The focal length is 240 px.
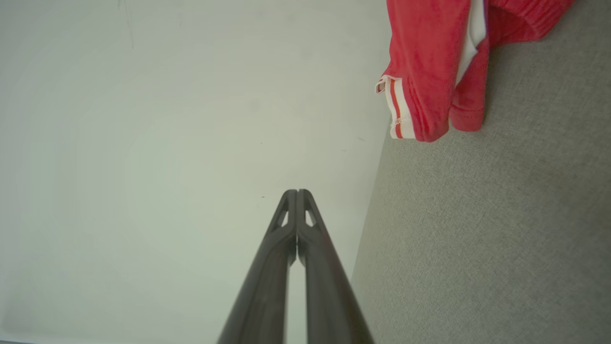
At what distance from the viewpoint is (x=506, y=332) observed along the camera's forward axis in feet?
0.463

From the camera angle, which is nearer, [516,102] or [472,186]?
[516,102]

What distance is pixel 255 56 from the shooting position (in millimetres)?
469

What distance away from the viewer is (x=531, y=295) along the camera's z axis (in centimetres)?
12.8

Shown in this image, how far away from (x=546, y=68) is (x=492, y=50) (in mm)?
50

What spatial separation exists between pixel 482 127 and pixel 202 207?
24.77 inches

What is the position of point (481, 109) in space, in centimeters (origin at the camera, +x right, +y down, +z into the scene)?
(12.3, -4.4, 15.9)

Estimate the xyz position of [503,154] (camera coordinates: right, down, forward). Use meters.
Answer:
(0.132, -0.012, 0.151)

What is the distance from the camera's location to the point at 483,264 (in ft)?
0.533

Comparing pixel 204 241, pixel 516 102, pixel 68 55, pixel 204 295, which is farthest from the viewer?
pixel 204 295

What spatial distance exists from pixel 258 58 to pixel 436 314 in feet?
1.617

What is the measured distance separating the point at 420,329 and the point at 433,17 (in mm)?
274

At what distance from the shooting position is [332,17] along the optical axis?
0.440m

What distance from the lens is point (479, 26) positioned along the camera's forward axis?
126 mm

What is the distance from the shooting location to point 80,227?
0.639 metres

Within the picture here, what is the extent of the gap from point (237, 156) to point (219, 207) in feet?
0.532

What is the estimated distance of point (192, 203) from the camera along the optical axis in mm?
626

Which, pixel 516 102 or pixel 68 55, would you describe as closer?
pixel 516 102

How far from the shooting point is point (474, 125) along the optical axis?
168mm

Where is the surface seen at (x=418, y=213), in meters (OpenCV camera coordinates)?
(0.125, 0.045, 0.254)

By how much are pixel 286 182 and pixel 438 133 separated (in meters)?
0.482

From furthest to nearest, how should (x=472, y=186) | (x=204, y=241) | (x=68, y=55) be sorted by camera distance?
1. (x=204, y=241)
2. (x=68, y=55)
3. (x=472, y=186)
